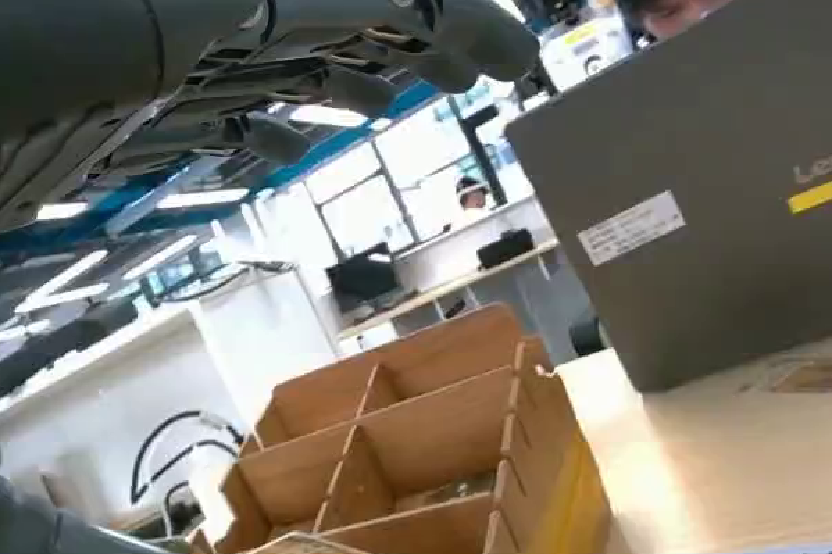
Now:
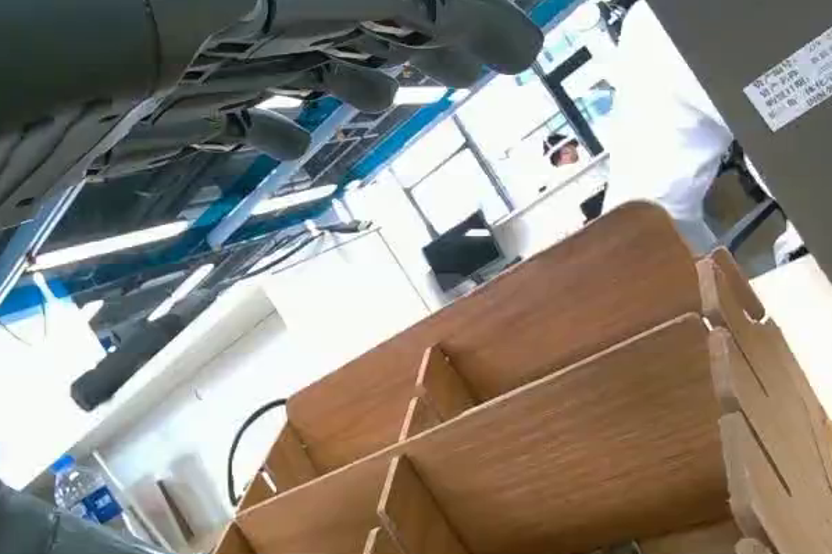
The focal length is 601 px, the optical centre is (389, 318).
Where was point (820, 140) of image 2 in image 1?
[623, 276]
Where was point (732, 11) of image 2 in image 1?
[574, 183]
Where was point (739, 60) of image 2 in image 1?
[576, 215]
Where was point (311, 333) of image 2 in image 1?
[230, 358]
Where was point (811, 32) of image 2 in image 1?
[622, 207]
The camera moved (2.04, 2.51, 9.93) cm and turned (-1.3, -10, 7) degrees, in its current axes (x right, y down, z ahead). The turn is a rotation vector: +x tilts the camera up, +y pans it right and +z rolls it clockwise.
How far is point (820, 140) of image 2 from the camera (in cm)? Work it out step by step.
Same point in image 1: (623, 276)
Lens distortion: small
Corrected for the turn = (623, 276) rotated by (1.3, 10, -7) degrees = (746, 220)
Disparity in y = 220 - 140 = 80 px
Pixels from centre = 220 - 318 = -98 px
Depth = (focal length * move down - pixels from centre * move ahead) / disparity = (601 * 2.51 - (-98) * 9.93) / 80 = (1508.51 - (-973.14)) / 80 = 2481.65 / 80 = 31.0 cm
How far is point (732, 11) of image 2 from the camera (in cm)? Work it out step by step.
Same point in image 1: (574, 183)
Lens distortion: small
Corrected for the turn = (574, 183) rotated by (1.3, 10, -7) degrees = (677, 128)
Disparity in y = 128 - 11 = 117 px
Pixels from centre = 128 - 318 = -190 px
Depth = (focal length * move down - pixels from centre * move ahead) / disparity = (601 * 2.51 - (-190) * 9.93) / 117 = (1508.51 - (-1886.7)) / 117 = 3395.21 / 117 = 29.0 cm
